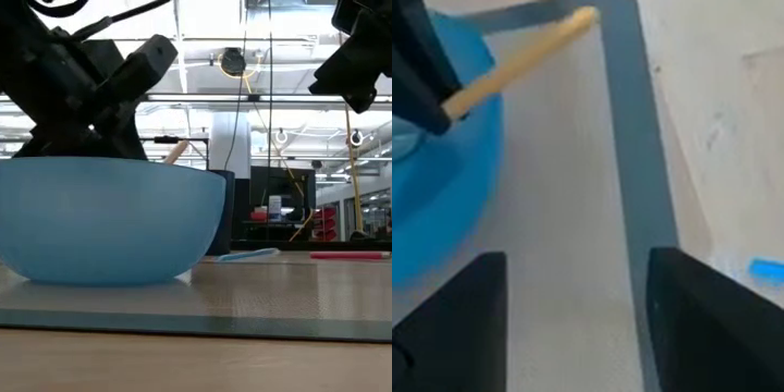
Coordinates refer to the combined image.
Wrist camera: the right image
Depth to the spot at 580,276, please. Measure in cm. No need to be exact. 34 centimeters
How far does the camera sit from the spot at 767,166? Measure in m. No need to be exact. 0.36 meters
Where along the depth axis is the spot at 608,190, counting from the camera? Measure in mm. 366 millimeters
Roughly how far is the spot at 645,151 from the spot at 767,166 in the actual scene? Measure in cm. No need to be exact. 6 centimeters
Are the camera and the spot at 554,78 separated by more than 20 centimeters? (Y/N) Y
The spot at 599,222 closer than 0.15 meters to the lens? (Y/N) N
